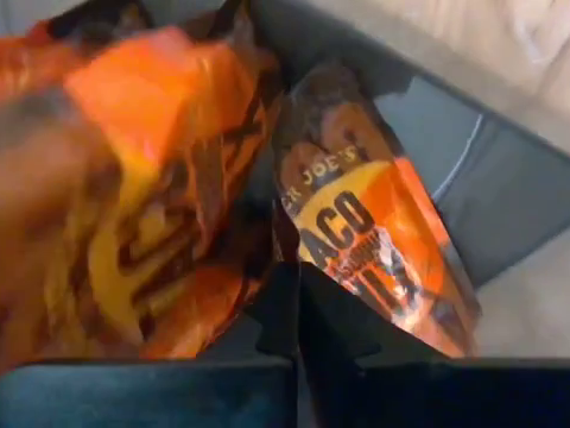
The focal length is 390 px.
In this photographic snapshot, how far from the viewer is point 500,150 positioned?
0.135 m

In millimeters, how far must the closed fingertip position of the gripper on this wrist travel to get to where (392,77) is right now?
72

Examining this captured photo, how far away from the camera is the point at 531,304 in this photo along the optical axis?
0.178m

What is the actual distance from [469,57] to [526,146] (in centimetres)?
3.8

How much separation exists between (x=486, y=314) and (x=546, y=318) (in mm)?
25

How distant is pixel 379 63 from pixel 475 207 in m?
0.068

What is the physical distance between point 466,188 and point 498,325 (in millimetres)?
84

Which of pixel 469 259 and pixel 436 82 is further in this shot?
pixel 469 259

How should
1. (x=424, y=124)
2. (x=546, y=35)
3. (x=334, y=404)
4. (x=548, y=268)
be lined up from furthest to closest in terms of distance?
(x=548, y=268) > (x=424, y=124) > (x=546, y=35) > (x=334, y=404)

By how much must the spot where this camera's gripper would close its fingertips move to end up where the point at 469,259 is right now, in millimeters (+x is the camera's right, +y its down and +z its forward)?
(75, -1, 57)

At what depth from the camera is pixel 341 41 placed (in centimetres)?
12.0

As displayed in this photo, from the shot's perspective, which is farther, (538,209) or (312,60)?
(538,209)

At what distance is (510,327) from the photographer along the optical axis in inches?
7.46

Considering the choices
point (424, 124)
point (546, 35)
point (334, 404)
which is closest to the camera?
point (334, 404)

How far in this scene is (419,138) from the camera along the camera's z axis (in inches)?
5.37

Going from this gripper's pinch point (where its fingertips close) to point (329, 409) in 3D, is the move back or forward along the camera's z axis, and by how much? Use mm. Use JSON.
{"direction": "back", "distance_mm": 37}

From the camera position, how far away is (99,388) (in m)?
0.033

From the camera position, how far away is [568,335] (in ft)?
0.616

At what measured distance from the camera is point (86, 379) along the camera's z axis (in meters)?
0.033

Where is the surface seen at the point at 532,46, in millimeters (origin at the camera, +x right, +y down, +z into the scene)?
(70, -47, 115)

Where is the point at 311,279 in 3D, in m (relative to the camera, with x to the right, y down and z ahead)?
(0.006, 0.016, 0.092)

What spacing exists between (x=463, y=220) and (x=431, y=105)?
2.01 inches

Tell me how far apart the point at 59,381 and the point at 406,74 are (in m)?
0.123

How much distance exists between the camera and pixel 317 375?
8.0 cm

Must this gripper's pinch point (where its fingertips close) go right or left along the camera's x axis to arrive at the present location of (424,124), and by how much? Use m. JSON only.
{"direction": "right", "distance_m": 0.045}

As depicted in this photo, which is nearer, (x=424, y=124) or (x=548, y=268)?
(x=424, y=124)

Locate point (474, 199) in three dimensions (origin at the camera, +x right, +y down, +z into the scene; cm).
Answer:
(7.0, -0.5, 14.8)
